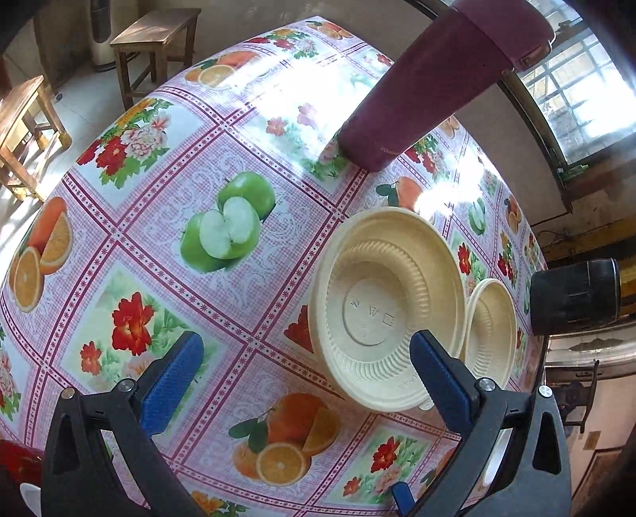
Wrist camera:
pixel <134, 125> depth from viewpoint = 0.14 m
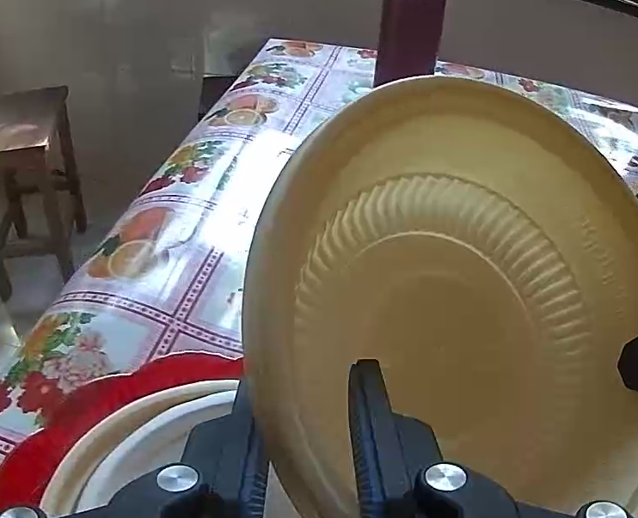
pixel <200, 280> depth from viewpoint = 0.36 m
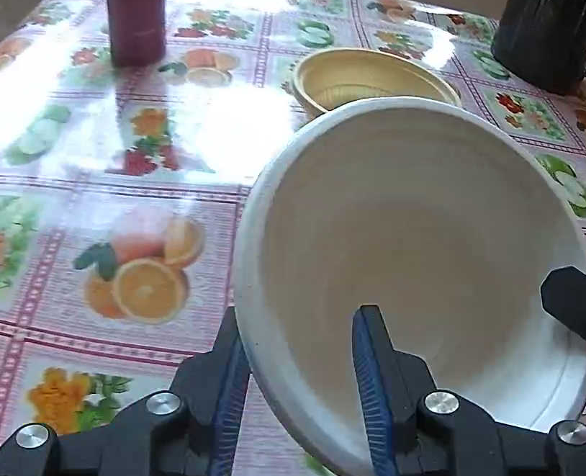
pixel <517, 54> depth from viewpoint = 0.51 m
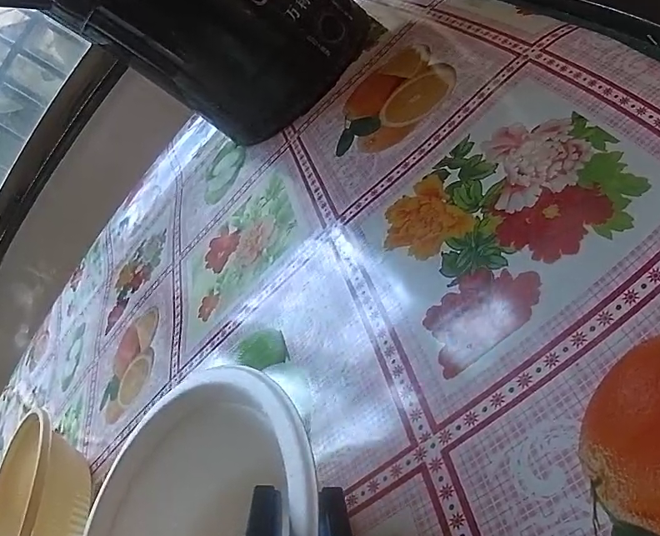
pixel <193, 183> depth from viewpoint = 0.43 m
